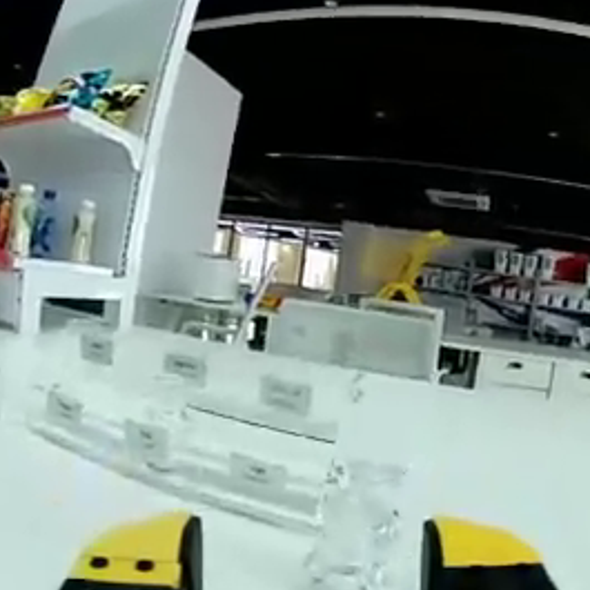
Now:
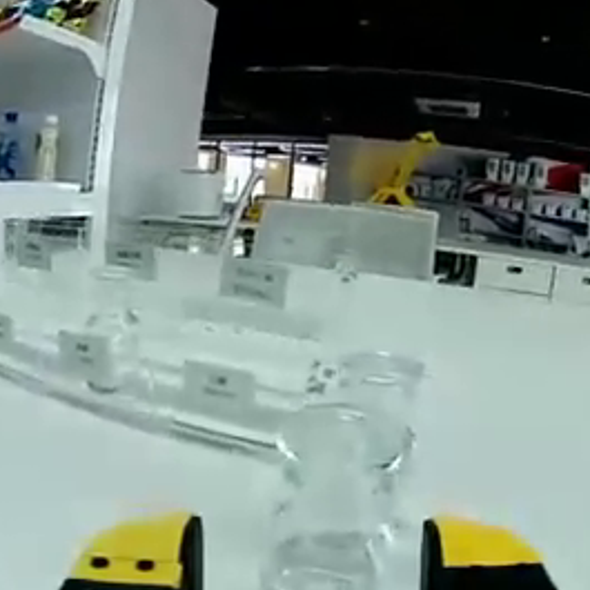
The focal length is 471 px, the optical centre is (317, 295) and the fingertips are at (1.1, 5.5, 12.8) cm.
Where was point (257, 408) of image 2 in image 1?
[287, 492]
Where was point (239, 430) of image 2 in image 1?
[273, 508]
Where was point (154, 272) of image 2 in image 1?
[205, 381]
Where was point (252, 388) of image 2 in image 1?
[284, 478]
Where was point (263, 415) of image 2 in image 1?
[292, 497]
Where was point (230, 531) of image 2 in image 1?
[270, 577]
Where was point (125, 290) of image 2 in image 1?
[180, 393]
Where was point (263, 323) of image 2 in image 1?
[292, 426]
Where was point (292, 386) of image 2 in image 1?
[315, 478]
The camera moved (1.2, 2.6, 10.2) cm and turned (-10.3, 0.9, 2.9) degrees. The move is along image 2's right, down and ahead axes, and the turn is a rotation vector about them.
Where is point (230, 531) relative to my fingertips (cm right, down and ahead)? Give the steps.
Same point in image 1: (270, 577)
Lens distortion: too large to triangulate
Estimated depth ≈ 20.6 cm
Right of the camera ≈ -4.2 cm
Down from the camera ≈ 11.5 cm
Offset = (right, down, depth) - fingertips = (-4.2, 11.5, 20.6) - (1.1, 5.5, 12.8) = (-5.3, 6.0, 7.8) cm
Between the fingers? no
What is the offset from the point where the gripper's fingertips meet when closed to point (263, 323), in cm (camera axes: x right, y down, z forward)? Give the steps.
Same point in image 1: (292, 426)
Lens distortion: small
Corrected for the turn = (292, 426) rotated by (10.3, -0.9, -2.9) degrees = (290, 340)
Disparity in x = 290 - 263 = 27 px
Pixels from centre = 290 - 317 = -27 px
Depth = (focal length × move right - pixels from centre × move ahead) / disparity = (471 × 1.2 - (-27) × 10.2) / 27 = (565.2 - (-275.4)) / 27 = 840.6 / 27 = 31.1 cm
Right of the camera = (x - centre x) × depth / focal length = (263 - 317) × 31.1 / 471 = -3.6 cm
Down from the camera = (y - centre y) × depth / focal length = (323 - 295) × 31.1 / 471 = 1.8 cm
Offset = (right, down, depth) - fingertips = (-3.6, 1.8, 31.1) - (1.1, 5.5, 12.8) = (-4.7, -3.7, 18.3) cm
Between the fingers? no
